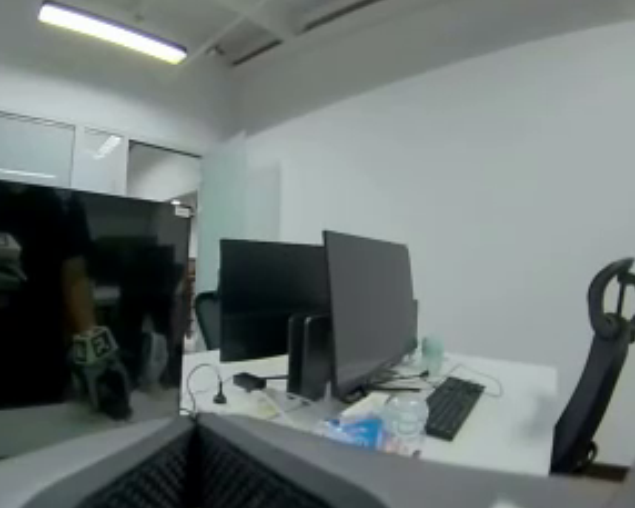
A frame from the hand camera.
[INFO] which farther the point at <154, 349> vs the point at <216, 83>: The point at <216, 83>
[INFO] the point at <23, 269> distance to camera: 0.245 meters
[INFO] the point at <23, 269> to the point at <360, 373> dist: 0.776 meters
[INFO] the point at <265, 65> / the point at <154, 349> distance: 3.771 meters
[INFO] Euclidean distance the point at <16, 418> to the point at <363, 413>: 0.648 meters
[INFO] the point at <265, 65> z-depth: 3.430 meters
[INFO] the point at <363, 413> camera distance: 0.710 meters
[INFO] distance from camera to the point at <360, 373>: 0.846 meters
